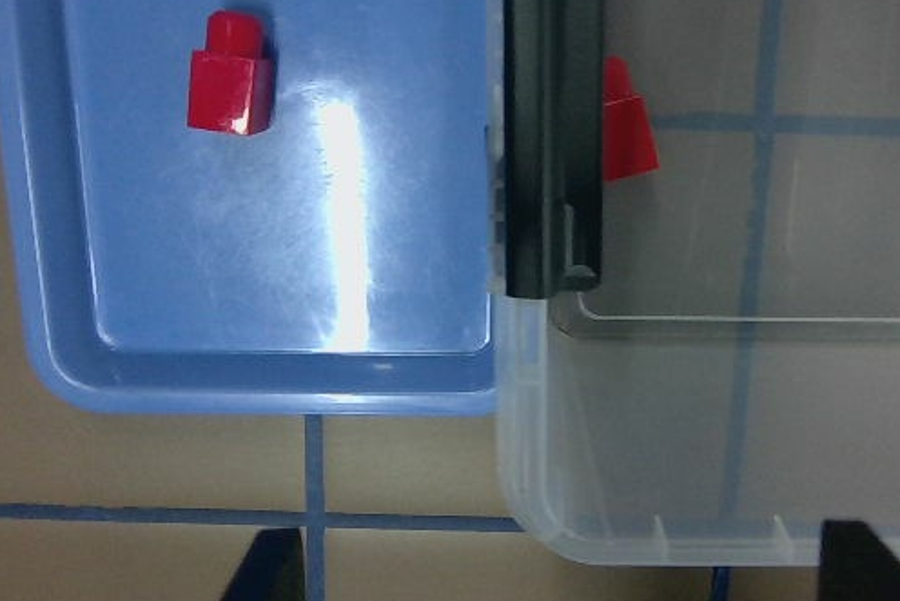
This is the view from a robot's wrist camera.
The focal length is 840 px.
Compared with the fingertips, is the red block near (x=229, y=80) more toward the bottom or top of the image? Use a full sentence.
The red block near (x=229, y=80) is nearer the top of the image than the fingertips.
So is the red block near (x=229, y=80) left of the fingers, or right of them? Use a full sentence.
Relative to the gripper, the red block near (x=229, y=80) is on the left.
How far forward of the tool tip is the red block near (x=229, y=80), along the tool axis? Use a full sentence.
In the gripper's forward direction, the gap from the tips to the red block near (x=229, y=80) measures 0.259 metres.
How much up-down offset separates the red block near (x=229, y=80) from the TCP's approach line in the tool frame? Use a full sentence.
Measured in the wrist cam image, the red block near (x=229, y=80)'s vertical distance from the end effector's aim line is 0.105 metres up.
